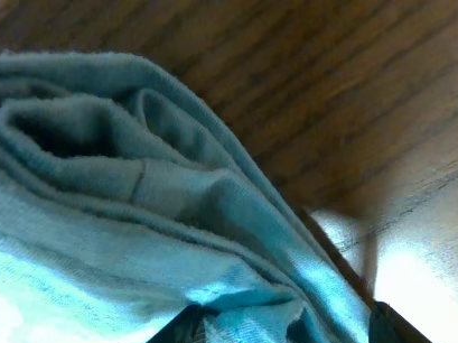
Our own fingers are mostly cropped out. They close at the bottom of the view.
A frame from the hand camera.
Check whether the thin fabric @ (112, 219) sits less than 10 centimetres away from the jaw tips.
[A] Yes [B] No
A
